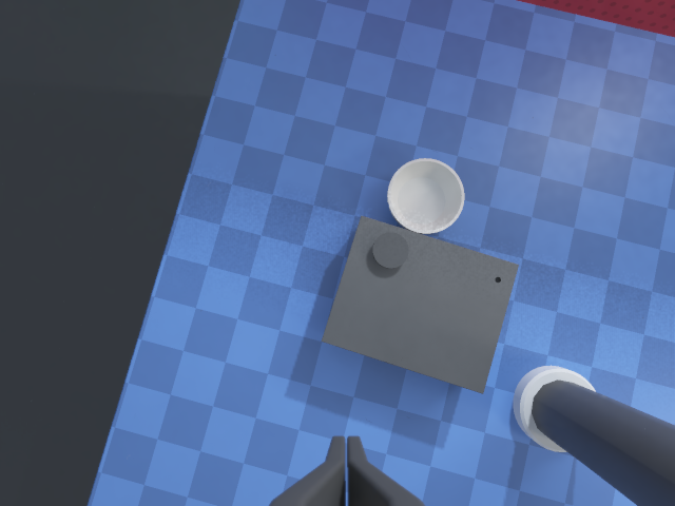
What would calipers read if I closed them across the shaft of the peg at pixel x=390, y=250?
Around 37 mm.
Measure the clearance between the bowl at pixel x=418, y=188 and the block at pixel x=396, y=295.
Around 6 mm.
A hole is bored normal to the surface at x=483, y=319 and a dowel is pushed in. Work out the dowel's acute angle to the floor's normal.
Around 0°.
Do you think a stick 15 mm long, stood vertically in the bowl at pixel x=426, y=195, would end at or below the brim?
Yes.
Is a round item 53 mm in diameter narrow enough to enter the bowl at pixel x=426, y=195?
Yes.
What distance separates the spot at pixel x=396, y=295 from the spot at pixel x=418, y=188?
Around 142 mm.
